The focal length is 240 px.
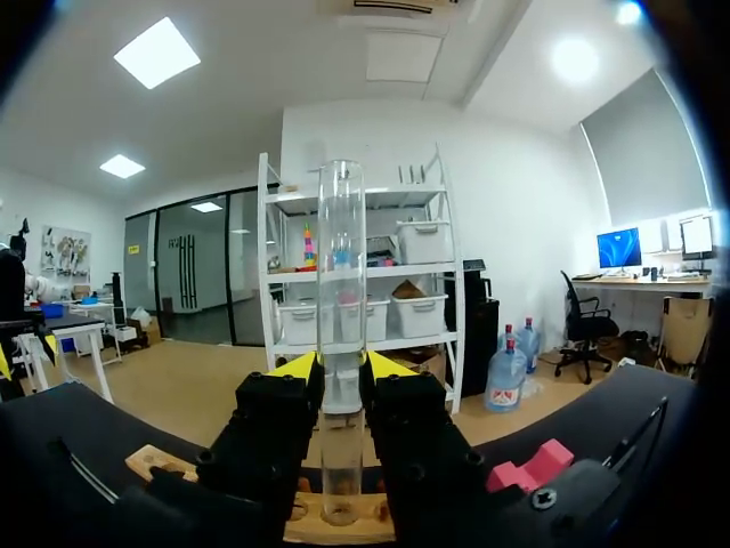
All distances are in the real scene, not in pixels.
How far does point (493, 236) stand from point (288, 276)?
1663 millimetres

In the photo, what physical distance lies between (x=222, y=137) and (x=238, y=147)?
0.934 ft

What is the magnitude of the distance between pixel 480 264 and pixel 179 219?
13.527 feet

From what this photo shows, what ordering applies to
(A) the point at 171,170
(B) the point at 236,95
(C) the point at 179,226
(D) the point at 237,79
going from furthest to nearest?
(C) the point at 179,226 → (A) the point at 171,170 → (B) the point at 236,95 → (D) the point at 237,79

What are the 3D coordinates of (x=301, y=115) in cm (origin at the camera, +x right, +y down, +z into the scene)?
(-42.9, -135.2, 184.4)

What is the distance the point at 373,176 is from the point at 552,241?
1849 mm

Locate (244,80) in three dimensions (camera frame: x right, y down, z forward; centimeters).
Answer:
(-88.1, -156.3, 143.9)

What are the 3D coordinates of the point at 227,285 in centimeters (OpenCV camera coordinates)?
(-172.8, 28.5, 311.7)

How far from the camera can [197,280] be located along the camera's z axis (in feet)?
10.314

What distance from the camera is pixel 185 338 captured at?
3107 mm

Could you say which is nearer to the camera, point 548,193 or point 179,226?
point 548,193

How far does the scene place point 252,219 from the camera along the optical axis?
3.106 meters

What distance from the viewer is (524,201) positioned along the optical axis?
5.756ft

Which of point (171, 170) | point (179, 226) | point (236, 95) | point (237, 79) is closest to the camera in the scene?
point (237, 79)

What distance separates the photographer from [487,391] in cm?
125.1

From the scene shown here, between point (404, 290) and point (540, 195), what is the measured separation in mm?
1735

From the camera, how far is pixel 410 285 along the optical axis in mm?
1538

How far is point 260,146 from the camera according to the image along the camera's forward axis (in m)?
2.571

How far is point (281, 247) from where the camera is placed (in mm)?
1723

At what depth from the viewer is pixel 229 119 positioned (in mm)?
1955

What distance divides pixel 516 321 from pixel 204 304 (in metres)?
3.927

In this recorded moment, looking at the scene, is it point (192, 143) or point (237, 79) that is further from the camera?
point (192, 143)

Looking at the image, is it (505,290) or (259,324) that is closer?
(505,290)
